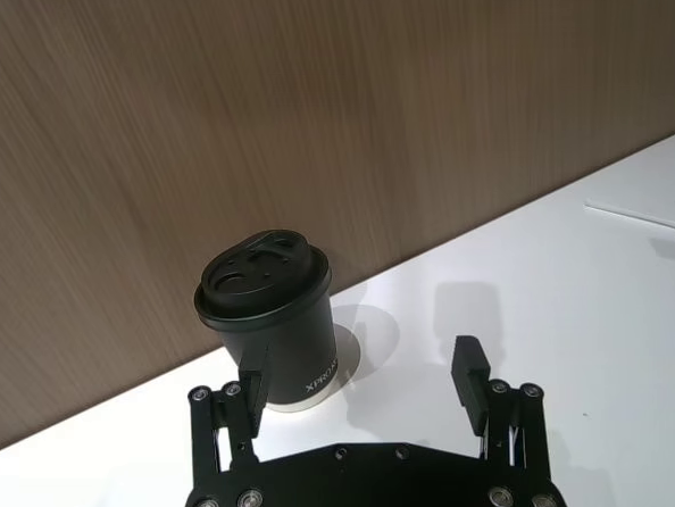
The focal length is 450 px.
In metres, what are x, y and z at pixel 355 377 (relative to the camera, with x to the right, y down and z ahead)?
(0.013, 0.093, 0.331)

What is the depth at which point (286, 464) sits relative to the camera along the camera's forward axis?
12.4 centimetres

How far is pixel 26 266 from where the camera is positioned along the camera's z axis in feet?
1.026

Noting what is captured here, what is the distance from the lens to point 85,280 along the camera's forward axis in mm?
333

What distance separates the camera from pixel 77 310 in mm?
338

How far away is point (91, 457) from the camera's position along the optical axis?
0.322m

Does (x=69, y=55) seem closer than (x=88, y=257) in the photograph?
Yes

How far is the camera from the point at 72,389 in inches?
14.06

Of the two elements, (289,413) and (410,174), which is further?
(410,174)

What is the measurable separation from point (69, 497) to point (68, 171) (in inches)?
8.57

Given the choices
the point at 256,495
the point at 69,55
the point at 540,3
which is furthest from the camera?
the point at 540,3

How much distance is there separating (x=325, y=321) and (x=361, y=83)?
0.200 metres

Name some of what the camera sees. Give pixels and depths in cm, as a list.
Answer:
- cup (267, 314): 26.0 cm

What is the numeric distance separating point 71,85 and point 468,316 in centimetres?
32.8

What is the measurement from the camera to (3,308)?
1.039 ft

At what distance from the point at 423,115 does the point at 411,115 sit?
0.012 meters

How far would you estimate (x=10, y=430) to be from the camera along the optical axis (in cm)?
34.8

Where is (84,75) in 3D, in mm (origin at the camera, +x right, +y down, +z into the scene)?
(-161, -114, 287)
